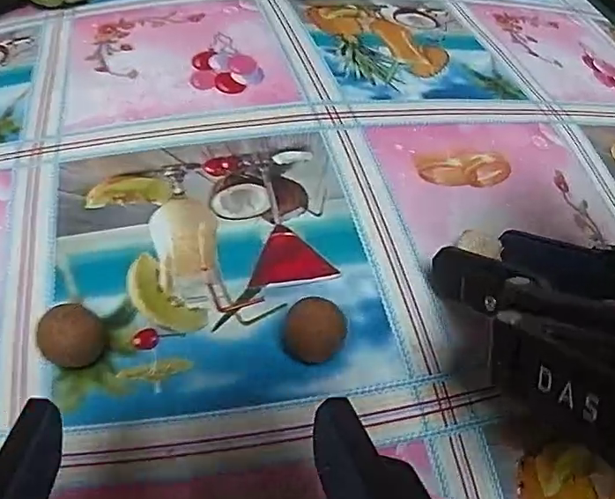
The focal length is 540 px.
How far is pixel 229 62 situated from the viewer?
0.29 meters

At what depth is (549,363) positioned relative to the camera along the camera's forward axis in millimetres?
113

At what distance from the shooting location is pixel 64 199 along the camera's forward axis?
8.47 inches

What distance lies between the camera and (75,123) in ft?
0.81

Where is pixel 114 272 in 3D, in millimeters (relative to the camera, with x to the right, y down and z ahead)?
(-73, 9, 196)

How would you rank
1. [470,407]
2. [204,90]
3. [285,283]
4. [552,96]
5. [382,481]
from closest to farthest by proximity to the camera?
[382,481] < [470,407] < [285,283] < [204,90] < [552,96]

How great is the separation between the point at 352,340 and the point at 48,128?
0.585 ft

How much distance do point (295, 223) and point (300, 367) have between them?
6.4 cm

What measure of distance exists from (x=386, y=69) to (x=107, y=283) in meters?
0.20

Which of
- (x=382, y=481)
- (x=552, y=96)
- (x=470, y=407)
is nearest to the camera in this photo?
(x=382, y=481)

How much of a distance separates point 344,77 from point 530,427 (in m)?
0.20

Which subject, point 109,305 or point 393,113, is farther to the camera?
point 393,113

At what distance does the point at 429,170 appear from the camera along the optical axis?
25.1 cm

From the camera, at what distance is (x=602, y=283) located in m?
0.17

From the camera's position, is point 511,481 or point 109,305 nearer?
point 511,481

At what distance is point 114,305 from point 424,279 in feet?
0.39

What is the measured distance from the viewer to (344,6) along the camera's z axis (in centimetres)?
35.0

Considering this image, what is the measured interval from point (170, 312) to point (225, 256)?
0.03 metres

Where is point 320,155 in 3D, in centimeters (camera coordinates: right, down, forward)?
(0.7, -4.3, 24.7)

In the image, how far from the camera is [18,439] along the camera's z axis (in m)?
0.09

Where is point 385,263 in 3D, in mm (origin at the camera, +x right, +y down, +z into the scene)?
(31, 5, 215)

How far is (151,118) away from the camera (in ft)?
0.83

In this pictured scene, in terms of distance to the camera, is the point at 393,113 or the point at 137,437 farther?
the point at 393,113
